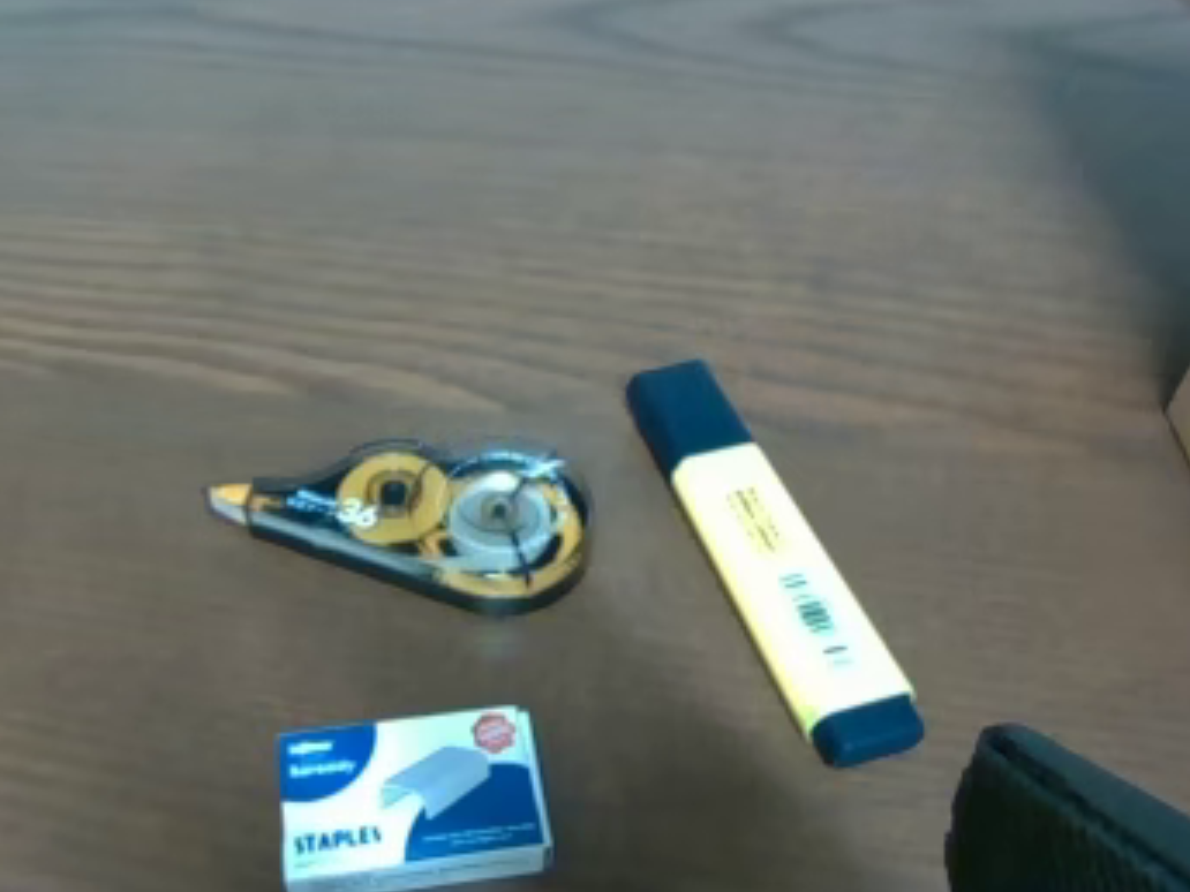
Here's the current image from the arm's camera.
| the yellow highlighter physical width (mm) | 24 |
